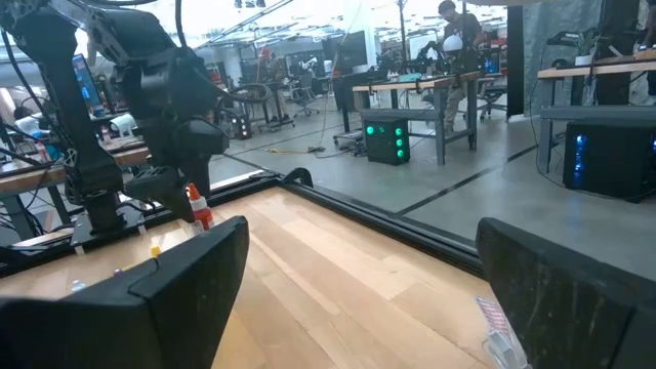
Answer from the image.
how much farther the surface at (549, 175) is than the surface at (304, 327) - 7 ft
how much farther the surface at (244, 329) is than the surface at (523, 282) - 1 ft
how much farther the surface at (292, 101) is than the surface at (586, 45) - 9 ft
